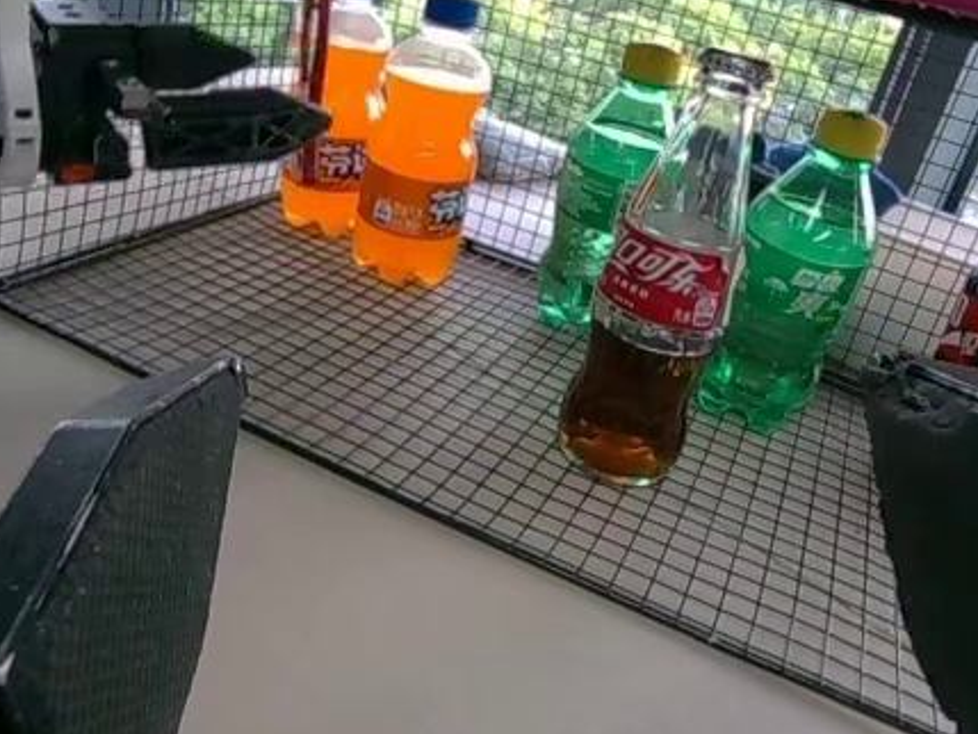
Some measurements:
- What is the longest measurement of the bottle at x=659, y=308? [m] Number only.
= 0.176
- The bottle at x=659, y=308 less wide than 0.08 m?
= Yes.
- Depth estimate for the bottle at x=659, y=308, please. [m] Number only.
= 0.343
